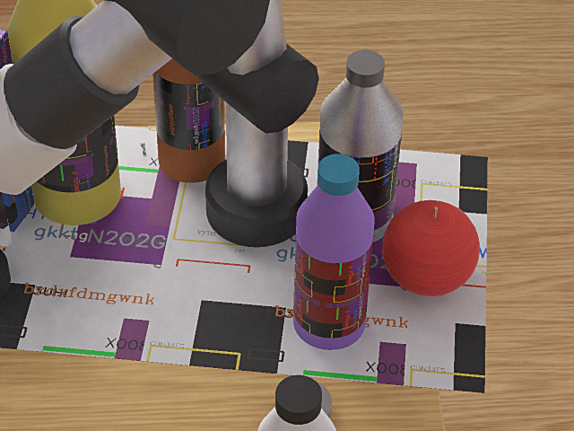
Find the distance between point column 515, row 88 and the camera. Measure in meters.
Answer:
2.67 m.
Check which of point column 404, row 133 and the bottle at column 366, row 132 is farther from the camera.
Answer:
Point column 404, row 133.
How far back from the lens is point column 176, row 281? Measure in meters.
Answer:
1.20 m.
Need depth of point column 394, row 206 from the camera. Measure in meters.
Answer:
1.24 m.
